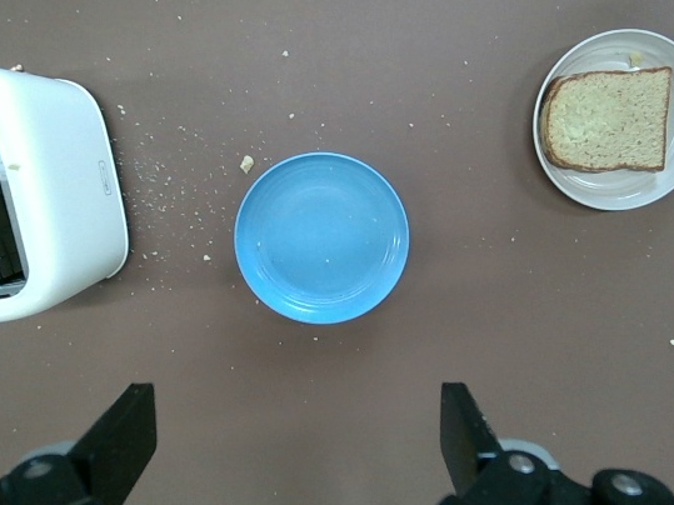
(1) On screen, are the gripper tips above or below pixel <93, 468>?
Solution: Above
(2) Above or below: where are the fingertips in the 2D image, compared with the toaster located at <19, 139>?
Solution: Below
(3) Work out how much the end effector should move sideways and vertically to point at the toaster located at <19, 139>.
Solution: Left 24.8 cm, up 10.0 cm
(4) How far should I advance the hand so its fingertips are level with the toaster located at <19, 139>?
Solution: Approximately 24.3 cm
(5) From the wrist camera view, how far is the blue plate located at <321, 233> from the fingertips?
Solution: Approximately 40.2 cm
